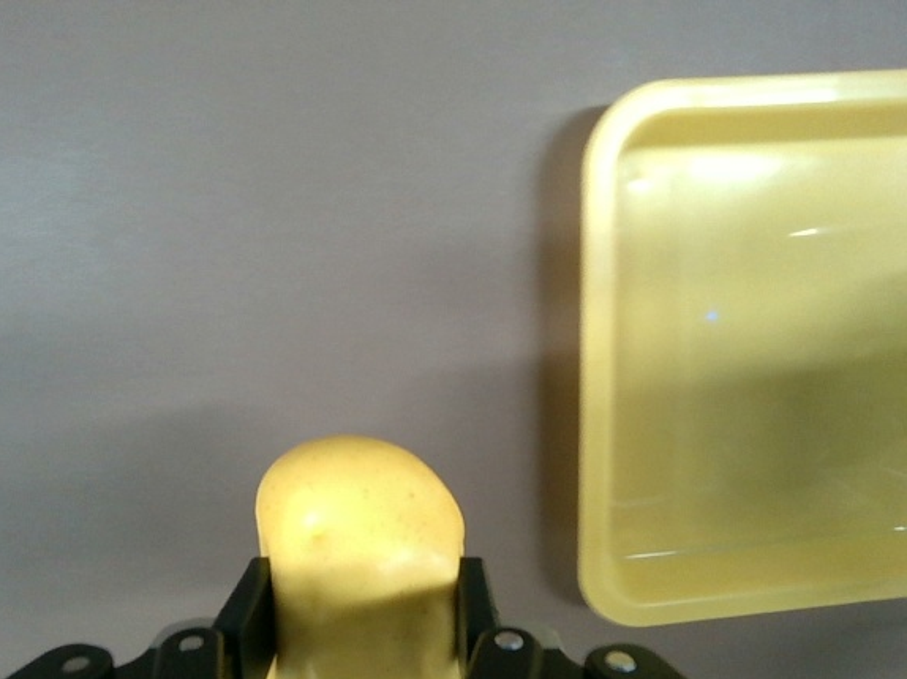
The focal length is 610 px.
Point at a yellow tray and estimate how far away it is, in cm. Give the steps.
Location: (743, 359)
Edge pixels: (743, 78), (743, 613)
Size in pixels = 613 − 78 = 535 px
Physical size ≈ 26.4 cm
Distance from the camera = focal length × physical size ÷ size in pixels = 610 × 26.4 ÷ 535 = 30.1 cm
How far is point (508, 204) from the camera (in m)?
0.288
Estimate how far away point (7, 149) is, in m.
0.268
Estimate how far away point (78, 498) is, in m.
0.308
